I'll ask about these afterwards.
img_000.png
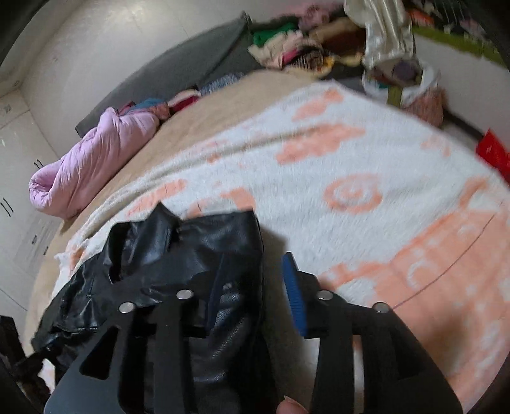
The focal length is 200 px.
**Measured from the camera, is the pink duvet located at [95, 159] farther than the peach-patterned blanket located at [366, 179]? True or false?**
true

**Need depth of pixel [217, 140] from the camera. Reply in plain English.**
About 17.3 in from the camera.

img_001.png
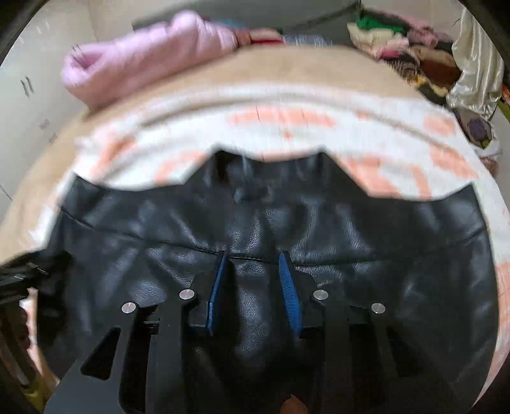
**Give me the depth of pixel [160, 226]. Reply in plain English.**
Around 5.6 in.

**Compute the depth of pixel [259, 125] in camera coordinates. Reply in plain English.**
11.1 in or so.

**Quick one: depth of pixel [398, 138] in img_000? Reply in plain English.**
It's roughly 8.1 in from the lens.

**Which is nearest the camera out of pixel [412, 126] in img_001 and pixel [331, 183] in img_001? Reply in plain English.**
Closer: pixel [331, 183] in img_001

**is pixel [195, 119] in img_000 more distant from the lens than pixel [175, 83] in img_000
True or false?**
false

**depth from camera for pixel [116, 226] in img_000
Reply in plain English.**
Looks like 11.7 in.

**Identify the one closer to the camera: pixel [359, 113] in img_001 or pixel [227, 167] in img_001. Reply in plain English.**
Pixel [227, 167] in img_001 is nearer the lens.

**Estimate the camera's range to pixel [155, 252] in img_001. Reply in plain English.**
Approximately 5.2 in.

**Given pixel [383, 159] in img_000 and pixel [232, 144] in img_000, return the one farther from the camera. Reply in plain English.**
The more distant is pixel [232, 144] in img_000.

